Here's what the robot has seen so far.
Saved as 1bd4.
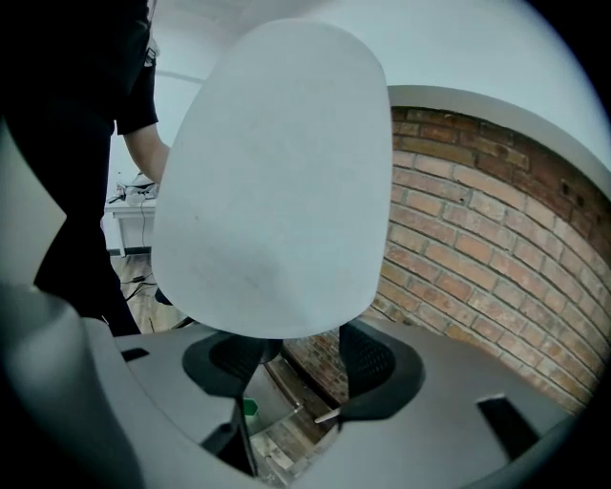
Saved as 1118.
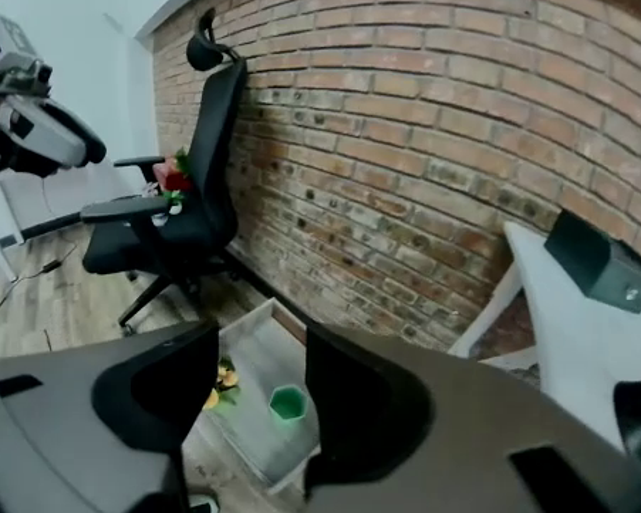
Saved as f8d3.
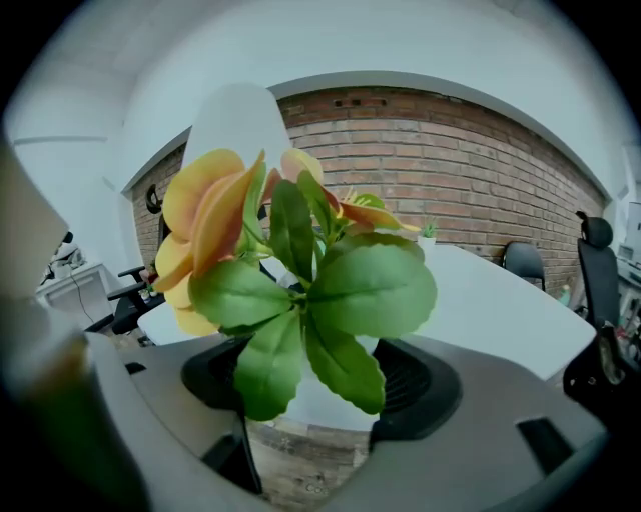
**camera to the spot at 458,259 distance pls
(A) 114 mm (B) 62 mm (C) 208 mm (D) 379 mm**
D

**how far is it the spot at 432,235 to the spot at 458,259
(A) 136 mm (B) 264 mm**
A

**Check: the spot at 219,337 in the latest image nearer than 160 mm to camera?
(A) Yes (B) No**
A

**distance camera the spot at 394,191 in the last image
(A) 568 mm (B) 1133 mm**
A

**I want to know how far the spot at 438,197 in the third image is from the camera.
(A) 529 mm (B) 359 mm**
A

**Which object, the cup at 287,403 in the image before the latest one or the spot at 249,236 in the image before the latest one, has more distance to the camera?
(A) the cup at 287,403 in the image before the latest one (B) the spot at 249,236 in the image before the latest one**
B

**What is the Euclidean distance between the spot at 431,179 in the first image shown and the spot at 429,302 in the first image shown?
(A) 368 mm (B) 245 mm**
A

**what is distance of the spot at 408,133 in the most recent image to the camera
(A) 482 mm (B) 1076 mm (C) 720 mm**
A

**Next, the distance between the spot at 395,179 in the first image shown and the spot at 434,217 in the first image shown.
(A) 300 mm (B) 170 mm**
B

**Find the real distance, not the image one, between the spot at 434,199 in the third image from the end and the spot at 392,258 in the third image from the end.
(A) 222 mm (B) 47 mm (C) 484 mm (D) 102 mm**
A

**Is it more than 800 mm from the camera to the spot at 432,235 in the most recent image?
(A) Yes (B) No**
B

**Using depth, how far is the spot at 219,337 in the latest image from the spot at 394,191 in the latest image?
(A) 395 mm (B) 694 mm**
B

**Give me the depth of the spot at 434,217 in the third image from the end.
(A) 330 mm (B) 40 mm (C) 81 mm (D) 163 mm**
A

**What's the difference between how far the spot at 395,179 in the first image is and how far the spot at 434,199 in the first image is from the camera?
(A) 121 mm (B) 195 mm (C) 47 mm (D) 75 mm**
D

